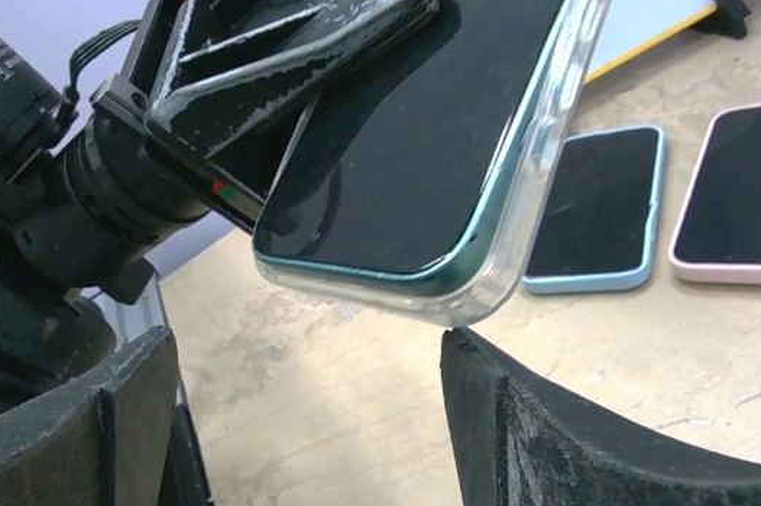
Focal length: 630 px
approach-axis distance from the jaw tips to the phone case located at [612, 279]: 5.5 inches
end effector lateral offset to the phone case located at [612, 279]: 6.7 inches right
